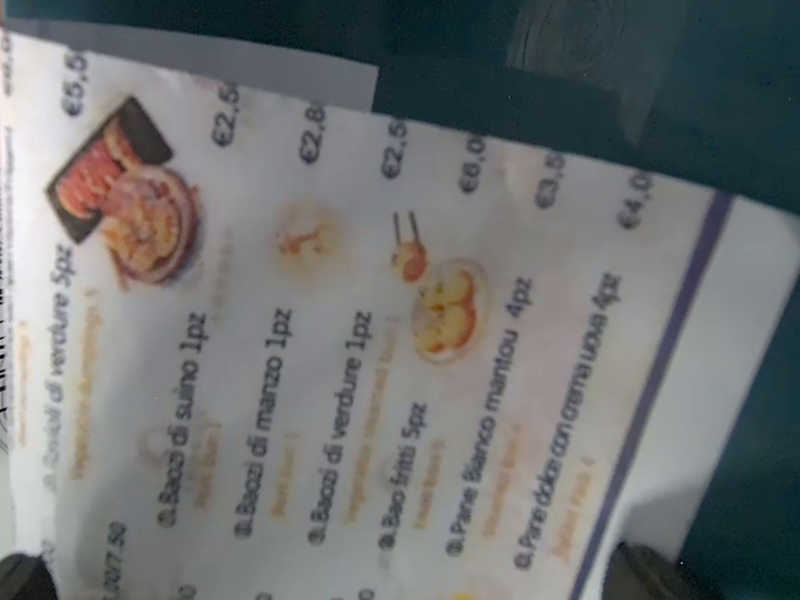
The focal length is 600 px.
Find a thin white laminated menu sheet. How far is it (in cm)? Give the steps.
Location: (379, 351)
Edges: (9, 399), (677, 543)
Span in pixels = √((677 - 9)² + (543 - 399)²) = 683 px
Physical span ≈ 9.8 cm
Depth = focal length · physical span / span in pixels = 600 · 9.8 / 683 = 8.6 cm
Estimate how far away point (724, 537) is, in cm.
8.1
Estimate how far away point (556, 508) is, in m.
0.09
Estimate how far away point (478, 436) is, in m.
0.09
